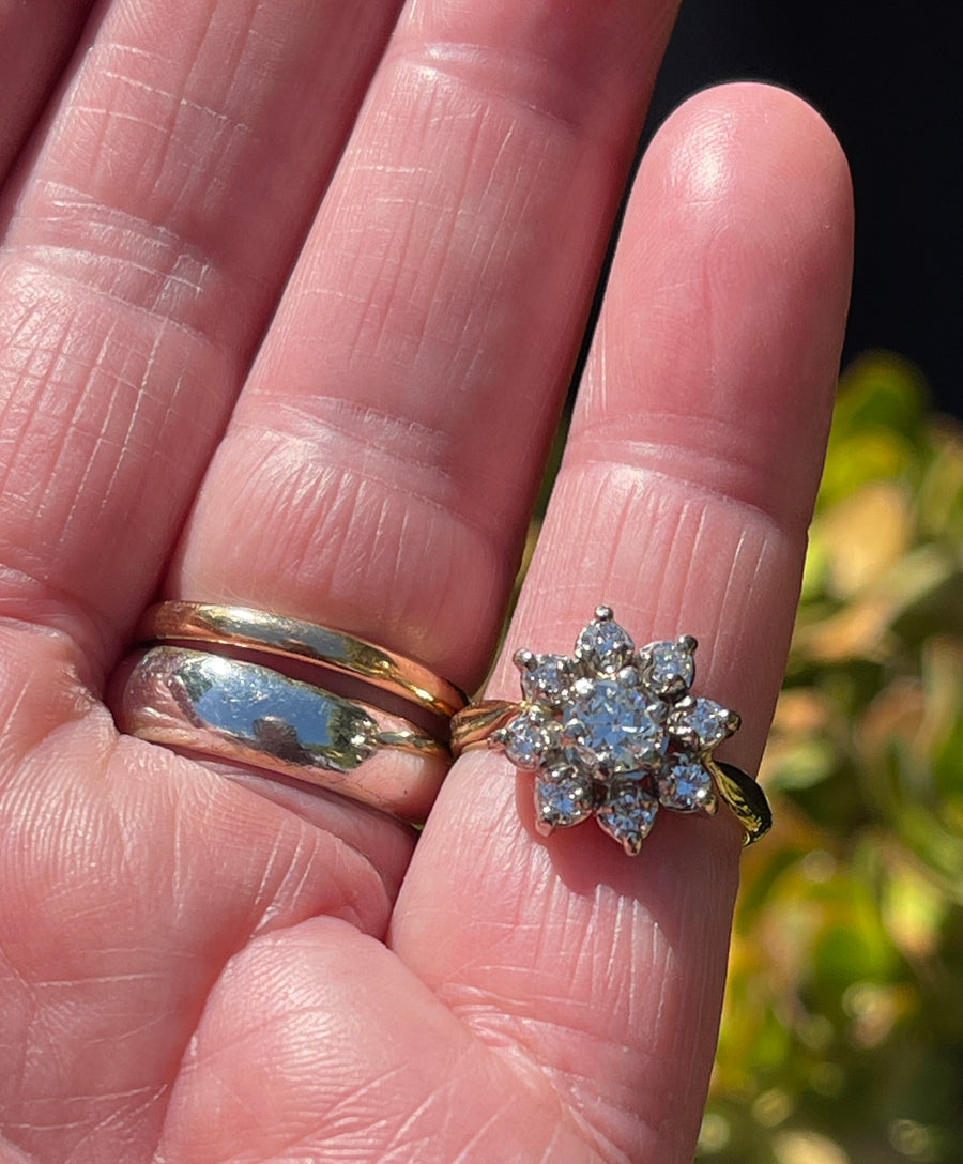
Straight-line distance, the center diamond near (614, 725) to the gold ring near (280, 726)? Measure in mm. 20 mm.
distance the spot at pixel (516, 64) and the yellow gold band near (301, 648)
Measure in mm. 41 mm.
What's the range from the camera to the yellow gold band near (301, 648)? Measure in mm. 127 mm.
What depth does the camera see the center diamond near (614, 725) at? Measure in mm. 125 mm.
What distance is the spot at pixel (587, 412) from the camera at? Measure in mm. 132 mm.
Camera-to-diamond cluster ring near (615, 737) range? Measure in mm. 125 mm.
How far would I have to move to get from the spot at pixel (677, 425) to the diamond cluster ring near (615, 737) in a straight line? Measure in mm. 19 mm.
